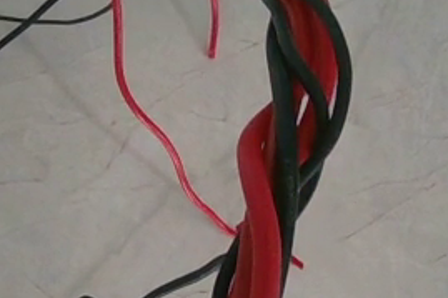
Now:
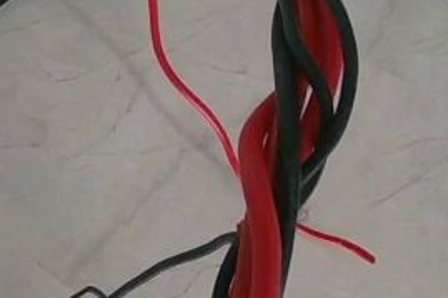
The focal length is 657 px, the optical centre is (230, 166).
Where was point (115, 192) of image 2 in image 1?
[108, 223]
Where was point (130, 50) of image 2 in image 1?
[124, 99]
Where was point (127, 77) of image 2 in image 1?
[121, 122]
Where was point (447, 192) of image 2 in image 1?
[406, 229]
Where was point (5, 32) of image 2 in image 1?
[15, 81]
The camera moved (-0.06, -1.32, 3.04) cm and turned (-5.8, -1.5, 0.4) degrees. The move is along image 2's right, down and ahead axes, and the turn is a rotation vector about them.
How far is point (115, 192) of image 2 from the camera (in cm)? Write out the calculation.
Same point in image 1: (108, 223)
Lens distortion: small
Without the rotation = (108, 223) rotated by (5.8, 1.5, -0.4) degrees = (126, 157)
Parallax in y = 157 − 192 = -35 px
Pixels from centre = 157 − 166 = -9 px
Depth = (focal length × move down − pixels from centre × move ahead) ÷ parallax = (657 × (-1.32) − (-9) × 3.04) ÷ (-35) = (-867.24 − (-27.36)) ÷ (-35) = -839.88 ÷ (-35) = 24.0 cm
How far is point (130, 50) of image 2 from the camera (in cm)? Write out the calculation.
Same point in image 1: (124, 99)
Lens distortion: small
Without the rotation = (124, 99) rotated by (5.8, 1.5, -0.4) degrees = (139, 32)
Parallax in y = 32 − 50 = -18 px
Pixels from centre = 32 − 166 = -134 px
Depth = (focal length × move down − pixels from centre × move ahead) ÷ parallax = (657 × (-1.32) − (-134) × 3.04) ÷ (-18) = (-867.24 − (-407.36)) ÷ (-18) = -459.88 ÷ (-18) = 25.5 cm
